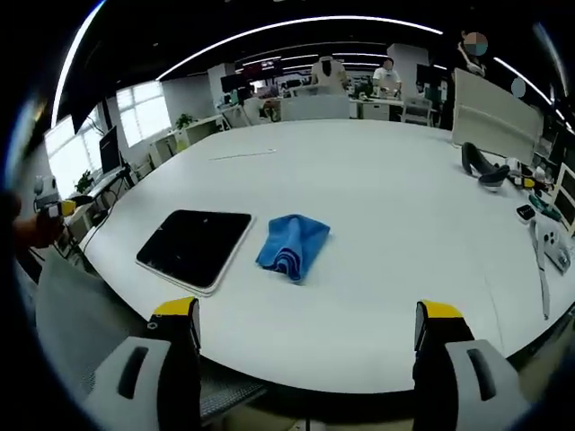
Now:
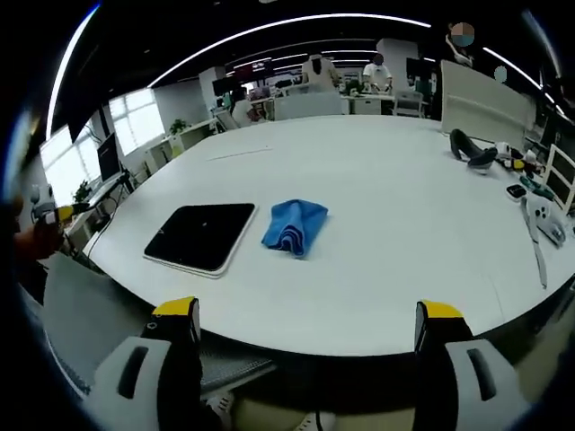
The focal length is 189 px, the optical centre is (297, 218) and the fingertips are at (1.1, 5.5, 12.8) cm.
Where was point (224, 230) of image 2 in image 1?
[218, 240]
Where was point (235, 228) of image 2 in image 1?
[230, 240]
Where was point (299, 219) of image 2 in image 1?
[298, 238]
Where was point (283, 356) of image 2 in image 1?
[275, 385]
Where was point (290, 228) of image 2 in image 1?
[287, 251]
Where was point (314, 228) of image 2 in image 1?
[313, 249]
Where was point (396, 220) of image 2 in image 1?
[403, 243]
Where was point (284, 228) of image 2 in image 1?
[280, 250]
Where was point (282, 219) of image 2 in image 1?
[280, 236]
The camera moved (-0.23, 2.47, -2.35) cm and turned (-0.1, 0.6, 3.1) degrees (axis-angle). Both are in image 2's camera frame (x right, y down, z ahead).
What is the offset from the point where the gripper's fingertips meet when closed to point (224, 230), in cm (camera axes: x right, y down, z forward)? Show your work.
Match in image 1: (218, 240)
Lens distortion: too large to triangulate
Depth by eye: about 30.6 cm
Right of the camera: about -12.6 cm
Down from the camera: about 2.0 cm
Offset = (right, down, depth) - fingertips = (-12.6, 2.0, 30.6) - (1.1, 5.5, 12.8) = (-13.7, -3.5, 17.8) cm
Would the fingertips close on that exact spot? no
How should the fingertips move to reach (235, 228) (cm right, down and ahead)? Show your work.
Match in image 1: (230, 240)
Lens distortion: too large to triangulate
Depth by eye: about 30.5 cm
Right of the camera: about -10.3 cm
Down from the camera: about 1.6 cm
Offset = (right, down, depth) - fingertips = (-10.3, 1.6, 30.5) - (1.1, 5.5, 12.8) = (-11.4, -3.9, 17.7) cm
Would the fingertips close on that exact spot? no
